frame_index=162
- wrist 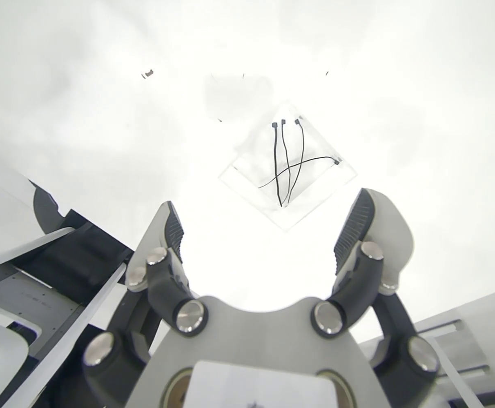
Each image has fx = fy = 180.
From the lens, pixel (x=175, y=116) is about 18.9 centimetres away.
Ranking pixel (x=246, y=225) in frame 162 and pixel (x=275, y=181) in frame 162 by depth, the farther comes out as pixel (x=246, y=225) in frame 162.
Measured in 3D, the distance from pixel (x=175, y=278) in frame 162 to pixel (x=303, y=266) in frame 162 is 23.2 centimetres.
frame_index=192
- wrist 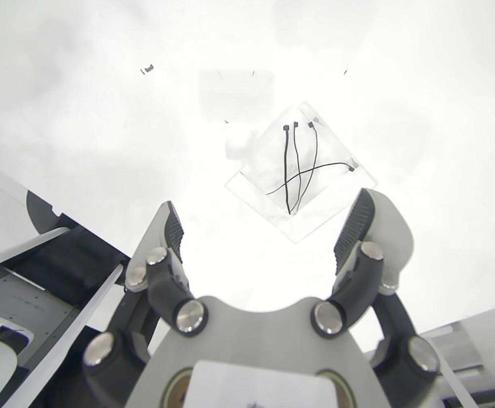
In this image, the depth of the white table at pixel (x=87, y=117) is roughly 18.5 centimetres.
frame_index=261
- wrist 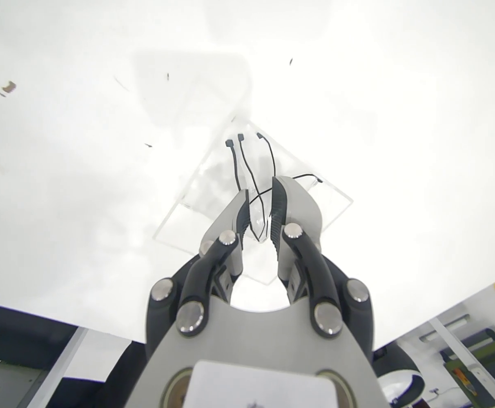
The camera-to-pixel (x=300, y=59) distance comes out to 10.5 centimetres.
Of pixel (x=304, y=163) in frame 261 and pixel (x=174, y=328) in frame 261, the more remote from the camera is pixel (x=304, y=163) in frame 261.
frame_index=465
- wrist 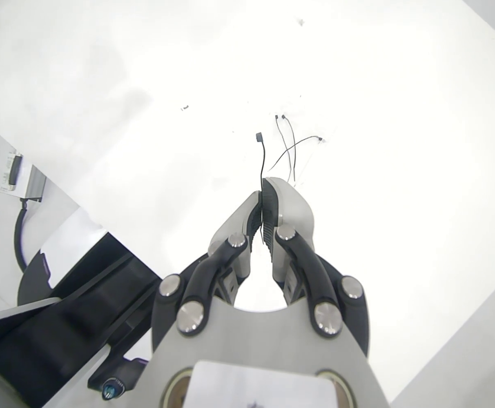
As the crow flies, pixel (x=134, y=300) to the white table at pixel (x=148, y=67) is 65.5 centimetres.
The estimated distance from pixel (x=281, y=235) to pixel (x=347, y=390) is 5.0 centimetres.
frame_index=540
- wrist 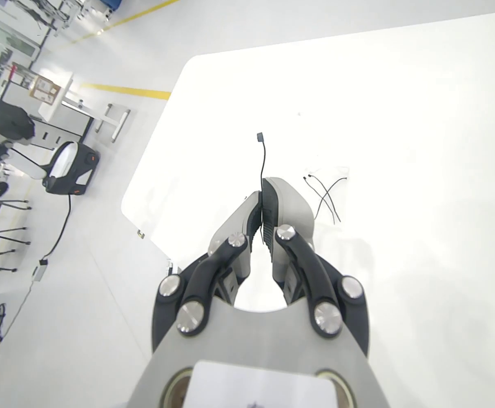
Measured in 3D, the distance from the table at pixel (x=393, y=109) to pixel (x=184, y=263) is 50.4 centimetres.
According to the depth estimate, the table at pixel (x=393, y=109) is 25.6 centimetres from the camera.
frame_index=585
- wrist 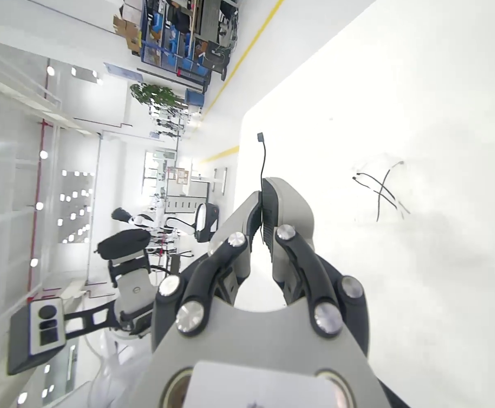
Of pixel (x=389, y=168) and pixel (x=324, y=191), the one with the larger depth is pixel (x=324, y=191).
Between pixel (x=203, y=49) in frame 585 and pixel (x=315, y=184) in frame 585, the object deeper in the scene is pixel (x=203, y=49) in frame 585.
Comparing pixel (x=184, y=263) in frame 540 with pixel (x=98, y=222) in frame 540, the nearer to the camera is pixel (x=184, y=263) in frame 540.
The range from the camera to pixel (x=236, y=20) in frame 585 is 303.8 centimetres.
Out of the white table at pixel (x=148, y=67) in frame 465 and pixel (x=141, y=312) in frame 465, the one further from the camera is pixel (x=141, y=312) in frame 465.
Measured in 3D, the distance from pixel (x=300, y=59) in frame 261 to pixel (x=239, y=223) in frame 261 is 10.9 centimetres.
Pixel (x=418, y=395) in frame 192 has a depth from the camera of 5.3 centimetres.
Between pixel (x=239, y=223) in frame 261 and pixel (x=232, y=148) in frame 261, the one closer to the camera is pixel (x=239, y=223) in frame 261.
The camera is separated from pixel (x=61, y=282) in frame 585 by 572.4 centimetres.
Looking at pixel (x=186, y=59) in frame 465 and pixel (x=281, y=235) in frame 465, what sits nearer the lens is pixel (x=281, y=235) in frame 465.
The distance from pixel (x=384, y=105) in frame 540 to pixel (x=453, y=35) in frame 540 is 12.9 centimetres.
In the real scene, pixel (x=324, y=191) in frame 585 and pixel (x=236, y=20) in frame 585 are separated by 427.3 centimetres, point to point.
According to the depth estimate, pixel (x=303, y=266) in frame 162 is 27.4 centimetres from the camera.
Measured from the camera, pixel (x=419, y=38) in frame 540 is 24.7 centimetres away.
